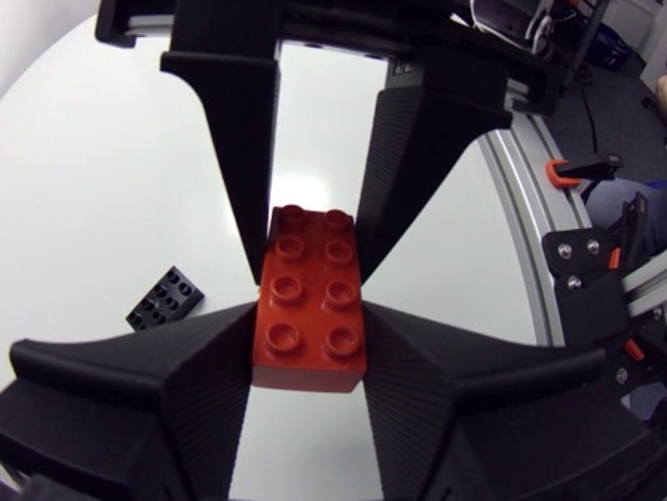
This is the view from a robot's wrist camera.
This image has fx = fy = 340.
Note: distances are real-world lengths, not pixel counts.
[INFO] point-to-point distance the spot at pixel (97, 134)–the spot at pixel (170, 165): 14.6cm
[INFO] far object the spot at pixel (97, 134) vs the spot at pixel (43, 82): the spot at pixel (43, 82)
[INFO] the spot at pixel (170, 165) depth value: 31.7cm
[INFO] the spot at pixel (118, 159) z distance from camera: 32.1cm
